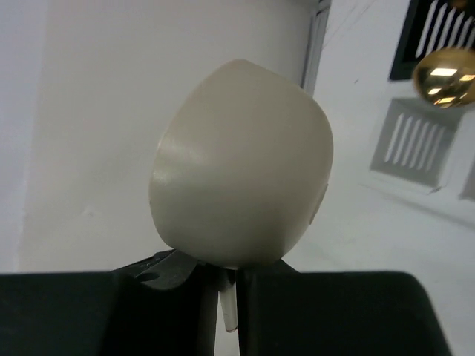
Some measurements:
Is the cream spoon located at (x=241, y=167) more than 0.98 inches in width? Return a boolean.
true
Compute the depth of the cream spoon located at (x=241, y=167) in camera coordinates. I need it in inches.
3.1 inches
